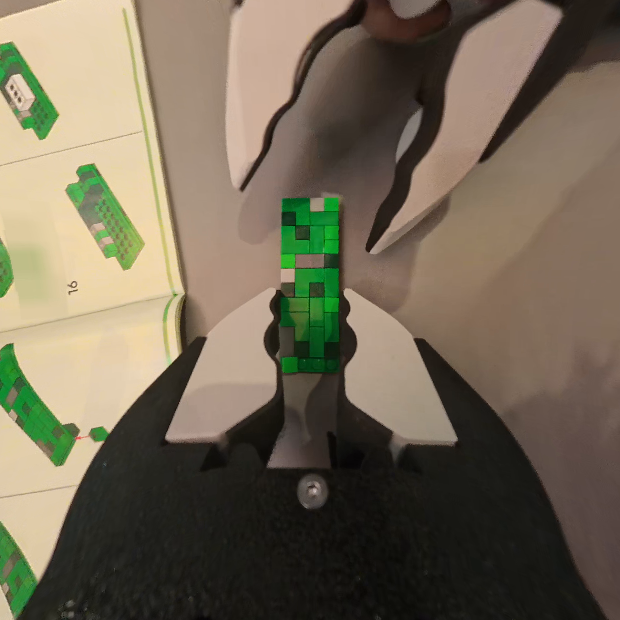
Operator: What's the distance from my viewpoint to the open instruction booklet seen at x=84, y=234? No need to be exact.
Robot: Approx. 6 in
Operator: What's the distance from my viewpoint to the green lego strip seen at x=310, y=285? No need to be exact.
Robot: Approx. 6 in
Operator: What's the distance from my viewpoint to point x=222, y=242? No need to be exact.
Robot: Approx. 6 in
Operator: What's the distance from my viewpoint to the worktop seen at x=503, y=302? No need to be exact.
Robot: Approx. 6 in
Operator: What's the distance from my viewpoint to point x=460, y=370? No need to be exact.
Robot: Approx. 6 in
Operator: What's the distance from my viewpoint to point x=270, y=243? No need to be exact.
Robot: Approx. 6 in
